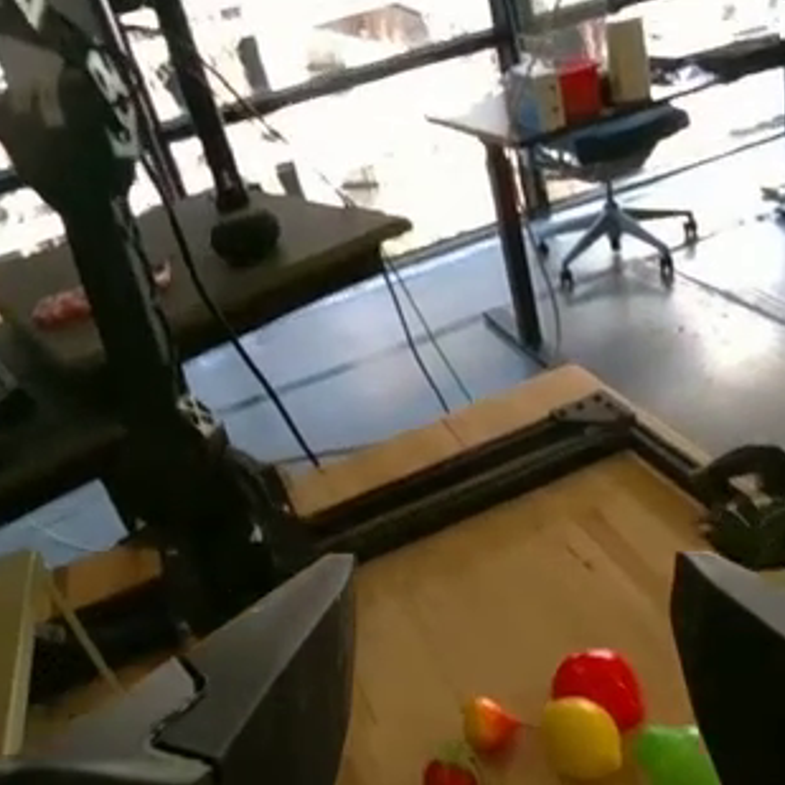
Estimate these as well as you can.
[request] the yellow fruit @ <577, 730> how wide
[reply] 44 millimetres
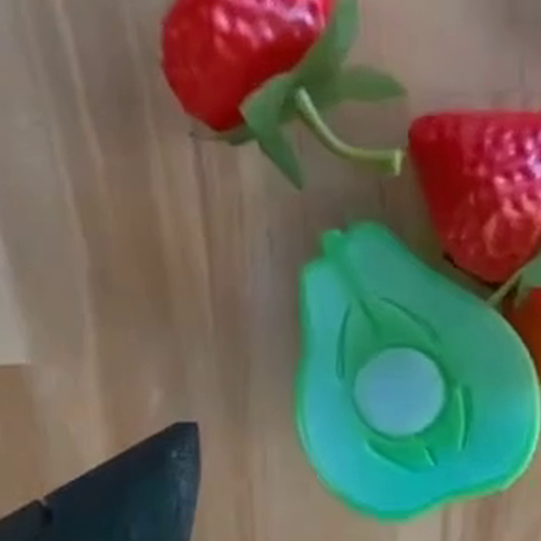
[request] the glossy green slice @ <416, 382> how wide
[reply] 45 millimetres
